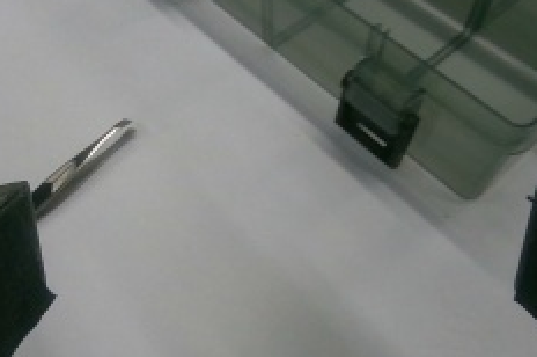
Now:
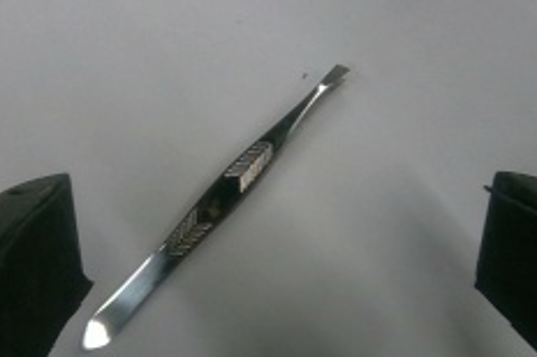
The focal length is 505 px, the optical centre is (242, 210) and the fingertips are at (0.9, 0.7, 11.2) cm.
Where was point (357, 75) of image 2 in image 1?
[143, 128]
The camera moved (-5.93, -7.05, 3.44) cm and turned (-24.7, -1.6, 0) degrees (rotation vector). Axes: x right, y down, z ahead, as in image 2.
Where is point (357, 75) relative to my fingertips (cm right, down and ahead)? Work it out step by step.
Match in image 1: (143, 128)
Lens distortion: small
Without the rotation = (143, 128) rotated by (24.7, 1.6, 0) degrees = (141, -128)
Shift in x = 141 - 357 = -216 px
Pixels from centre = 141 - 242 = -101 px
Depth = (focal length * move right - pixels from centre * move ahead) / shift = (505 * (-5.93) - (-101) * 3.44) / (-216) = (-2994.65 - (-347.44)) / (-216) = -2647.21 / (-216) = 12.3 cm
Right of the camera = (x - centre x) * depth / focal length = (357 - 242) * 12.3 / 505 = 2.8 cm
Down from the camera = (y - centre y) * depth / focal length = (75 - 210) * 12.3 / 505 = -3.3 cm
Offset = (right, down, depth) - fingertips = (2.8, -3.3, 12.3) - (0.9, 0.7, 11.2) = (1.9, -4.0, 1.1) cm
If I closed now, would that point be between the fingertips? no
